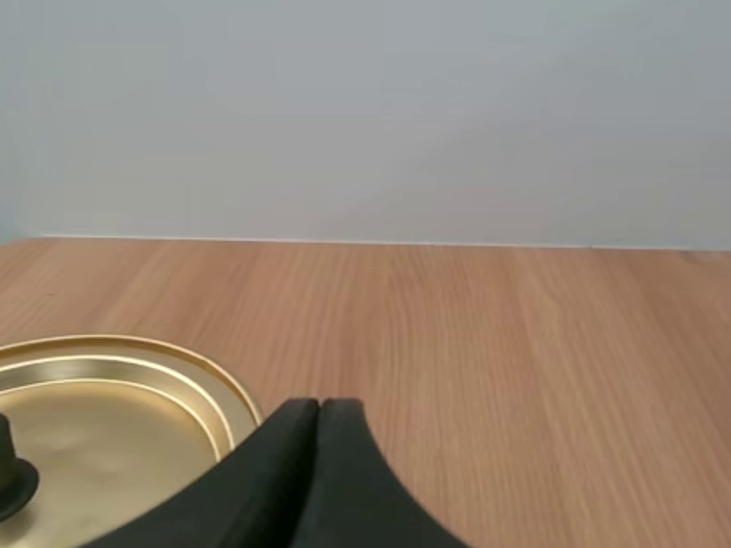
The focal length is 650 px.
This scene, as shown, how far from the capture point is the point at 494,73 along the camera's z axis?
16.96 inches

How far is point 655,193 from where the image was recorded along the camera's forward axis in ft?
1.526

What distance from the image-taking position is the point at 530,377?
358 millimetres

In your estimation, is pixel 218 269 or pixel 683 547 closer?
pixel 683 547

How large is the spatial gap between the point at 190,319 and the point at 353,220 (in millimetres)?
149

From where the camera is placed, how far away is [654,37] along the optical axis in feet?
1.345

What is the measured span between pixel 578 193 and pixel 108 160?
1.165 ft

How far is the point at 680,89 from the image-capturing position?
426mm

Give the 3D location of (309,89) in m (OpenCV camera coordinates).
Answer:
(-0.039, -0.129, 0.448)

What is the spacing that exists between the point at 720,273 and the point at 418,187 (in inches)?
8.94

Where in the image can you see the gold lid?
(51, 429)

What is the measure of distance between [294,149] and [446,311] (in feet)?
0.541

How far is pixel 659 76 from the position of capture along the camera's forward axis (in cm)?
42.2

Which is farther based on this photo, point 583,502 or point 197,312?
point 197,312

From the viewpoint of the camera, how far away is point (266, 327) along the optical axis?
16.09 inches

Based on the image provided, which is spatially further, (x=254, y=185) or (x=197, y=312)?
(x=254, y=185)

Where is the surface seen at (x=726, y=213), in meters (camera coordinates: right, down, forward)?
(0.271, -0.045, 0.467)

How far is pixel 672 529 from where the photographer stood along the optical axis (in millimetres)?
267
